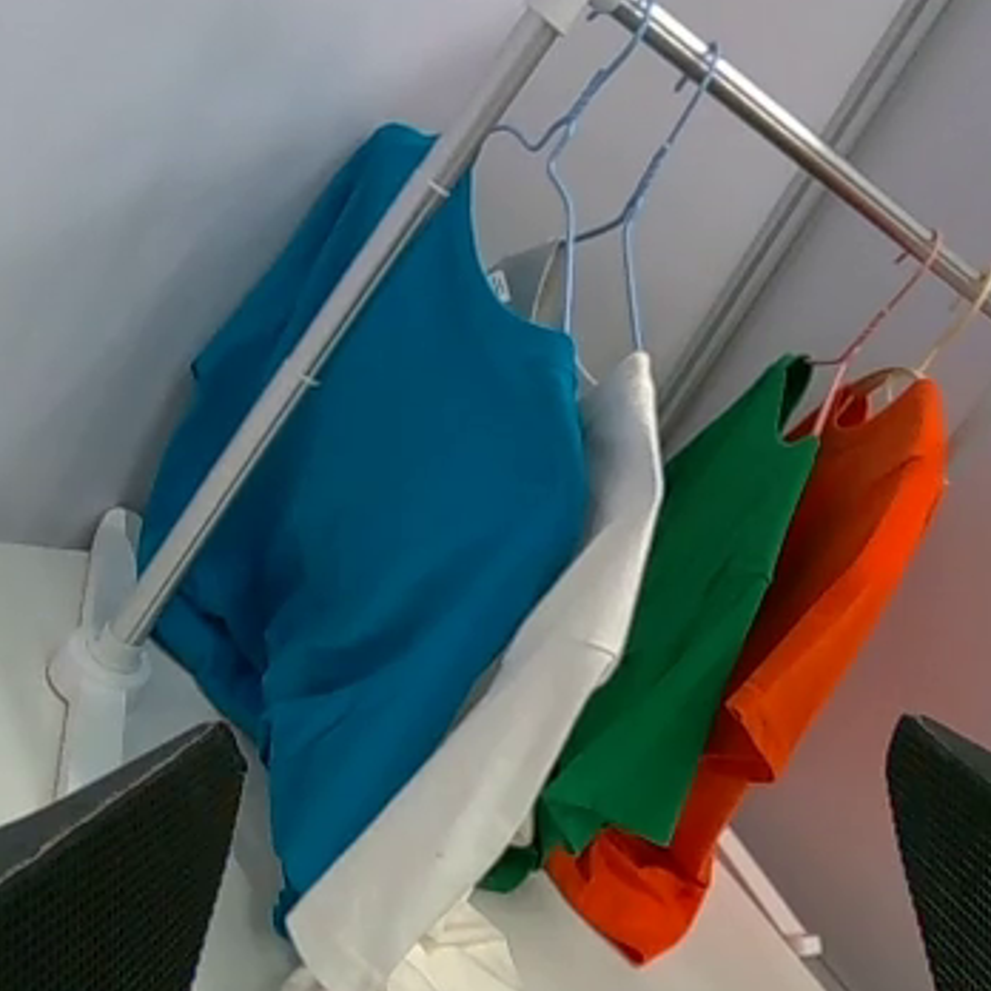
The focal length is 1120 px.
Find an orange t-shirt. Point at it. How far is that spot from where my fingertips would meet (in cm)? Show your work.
Where the fingertips would meet: pixel (556, 736), depth ≈ 14.9 cm
Orange t-shirt: pixel (881, 468), depth ≈ 70.0 cm
Forward = object depth - fingertip depth = 70.0 - 14.9 = 55.1 cm
Right of the fingertips ≈ 19.7 cm
Down from the fingertips ≈ -10.3 cm
Straight-line distance = √(forward² + right² + down²) = √(55.1² + 19.7² + (-10.3)²) = 59.4 cm
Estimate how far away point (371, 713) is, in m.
0.584
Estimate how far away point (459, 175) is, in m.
0.589
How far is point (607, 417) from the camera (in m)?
0.539
